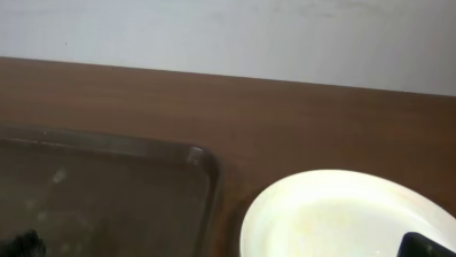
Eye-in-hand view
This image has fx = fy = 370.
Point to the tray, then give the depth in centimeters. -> [26, 194], 35.3cm
